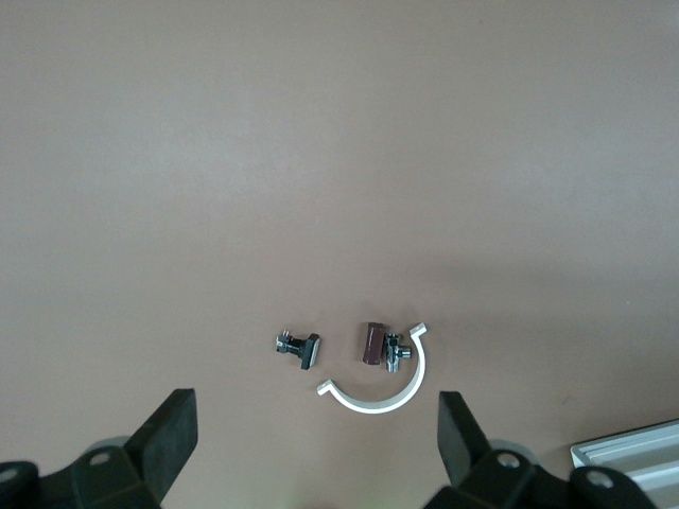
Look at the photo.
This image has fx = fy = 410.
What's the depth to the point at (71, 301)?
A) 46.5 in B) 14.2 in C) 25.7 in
C)

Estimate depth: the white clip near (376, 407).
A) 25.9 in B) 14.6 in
A)

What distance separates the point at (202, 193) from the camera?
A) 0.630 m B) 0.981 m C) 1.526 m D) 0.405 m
A)

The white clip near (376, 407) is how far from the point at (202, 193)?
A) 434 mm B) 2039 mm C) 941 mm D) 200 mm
A)

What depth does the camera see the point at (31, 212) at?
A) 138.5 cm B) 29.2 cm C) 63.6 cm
C)

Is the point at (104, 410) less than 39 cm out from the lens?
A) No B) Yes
A)

